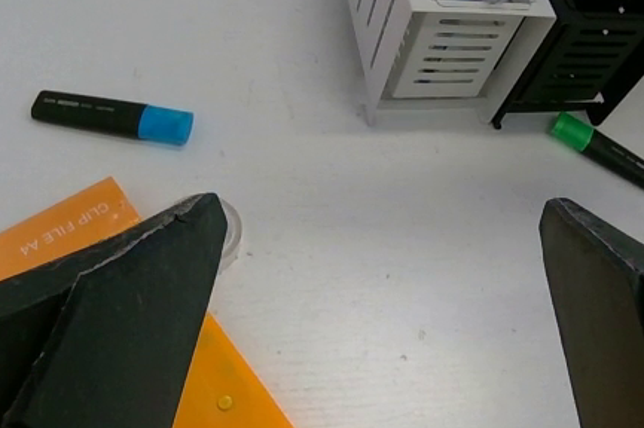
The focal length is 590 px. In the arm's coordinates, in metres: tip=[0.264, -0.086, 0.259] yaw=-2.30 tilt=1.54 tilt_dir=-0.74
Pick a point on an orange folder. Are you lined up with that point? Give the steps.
Orange folder: at (235, 422)
Where the gripper would land if lowered straight down: (284, 415)
Offset right in the picture ≈ -0.027 m
Offset up in the picture ≈ -0.006 m
Picture right, in the arm's axes = (cos(yaw), sin(yaw)) = (cos(-2.30), sin(-2.30)) = (-0.666, -0.746)
Picture up, in the arm's axes = (-sin(yaw), cos(yaw)) = (0.746, -0.666)
Move = offset right × picture right + offset up × picture up = -0.027 × (-0.666, -0.746) + (-0.006) × (0.746, -0.666) = (0.014, 0.024) m
Target = tip + move = (0.264, -0.086) + (0.014, 0.024) = (0.278, -0.062) m
Distance to move = √(0.014² + 0.024²) = 0.028 m
Lined up (within 0.02 m)? 0.028 ≥ 0.02, so no
